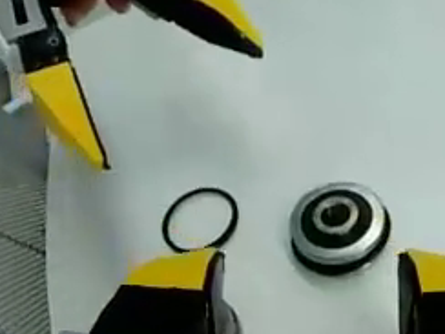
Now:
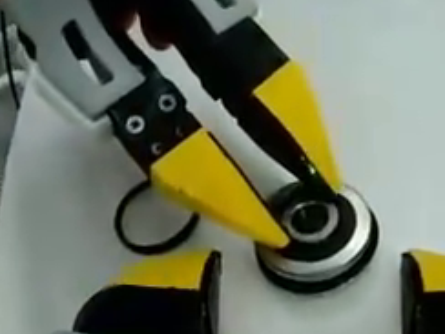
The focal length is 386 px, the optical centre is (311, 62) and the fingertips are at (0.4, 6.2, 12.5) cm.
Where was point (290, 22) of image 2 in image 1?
[300, 39]
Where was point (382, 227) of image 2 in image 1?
[394, 219]
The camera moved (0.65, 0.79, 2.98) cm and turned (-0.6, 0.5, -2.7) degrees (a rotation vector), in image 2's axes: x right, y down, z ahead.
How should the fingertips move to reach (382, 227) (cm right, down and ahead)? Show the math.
In image 1: (394, 219)
Lens distortion: too large to triangulate
Depth by eye ≈ 13.8 cm
Right of the camera ≈ 2.7 cm
Down from the camera ≈ 6.4 cm
From the fingertips = (right, down, depth) - fingertips = (2.7, 6.4, 13.8) - (0.4, 6.2, 12.5) = (2.3, 0.2, 1.3) cm
Is that point where the fingertips would close? maybe
